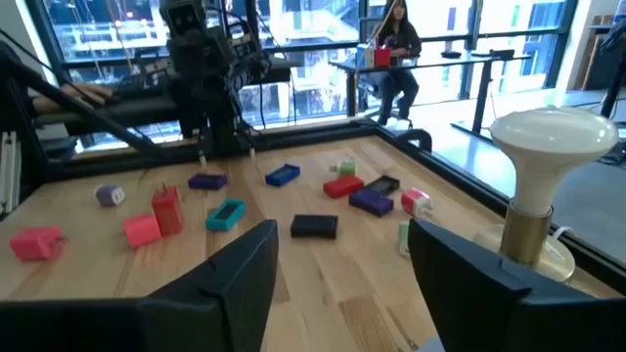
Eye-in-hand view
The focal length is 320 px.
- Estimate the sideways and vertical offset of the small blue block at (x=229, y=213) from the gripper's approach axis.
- left 5.7 inches and down 6.4 inches
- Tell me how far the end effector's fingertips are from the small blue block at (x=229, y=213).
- roughly 15.4 inches
